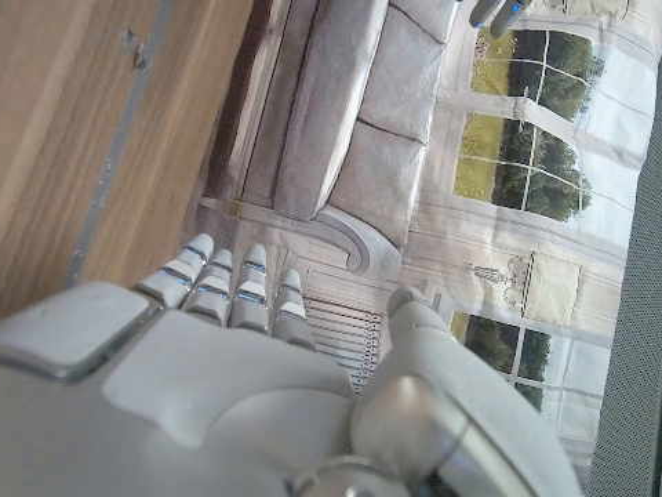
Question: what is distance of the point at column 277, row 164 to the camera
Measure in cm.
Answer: 51.1 cm.

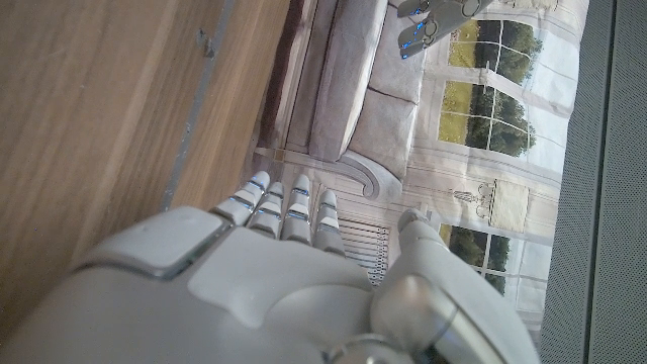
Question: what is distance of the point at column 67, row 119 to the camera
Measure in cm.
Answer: 11.7 cm.

